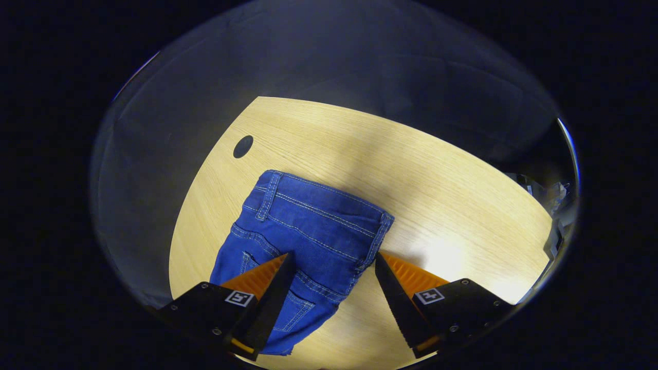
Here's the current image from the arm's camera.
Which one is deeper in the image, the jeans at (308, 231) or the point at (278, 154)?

The point at (278, 154)

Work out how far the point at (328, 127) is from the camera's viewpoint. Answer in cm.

Approximately 19.3 cm

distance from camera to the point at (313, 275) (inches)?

Approximately 5.5 in

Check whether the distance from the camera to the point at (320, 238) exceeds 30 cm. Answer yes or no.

No

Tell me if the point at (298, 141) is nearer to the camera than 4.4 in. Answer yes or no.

No

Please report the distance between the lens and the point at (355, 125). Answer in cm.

Approximately 18.0 cm

